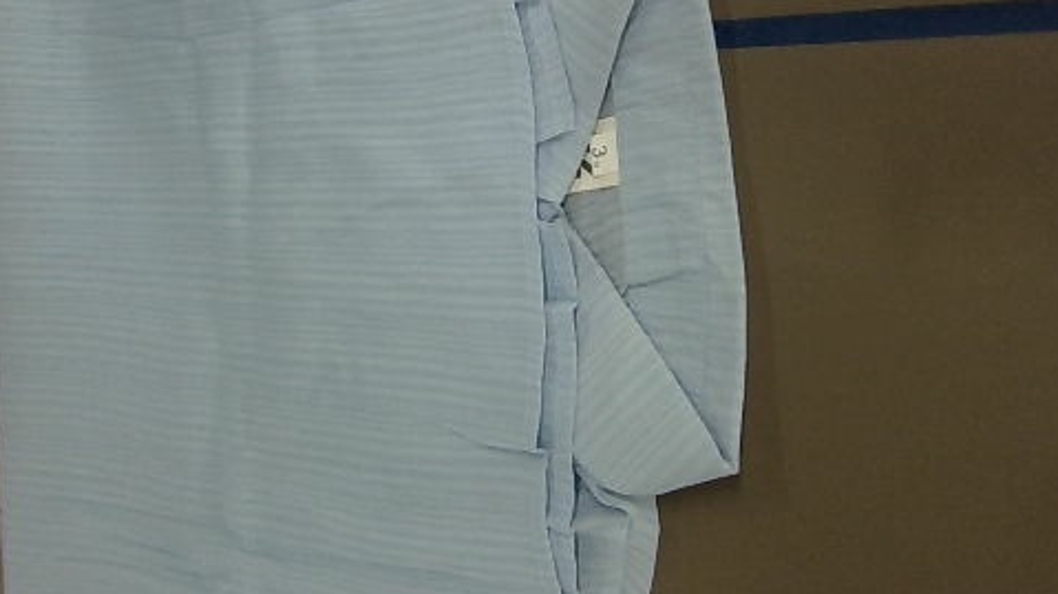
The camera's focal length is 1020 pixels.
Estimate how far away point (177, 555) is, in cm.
46.7
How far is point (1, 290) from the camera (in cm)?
53.6
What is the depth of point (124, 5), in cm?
50.8
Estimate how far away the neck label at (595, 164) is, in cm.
36.2
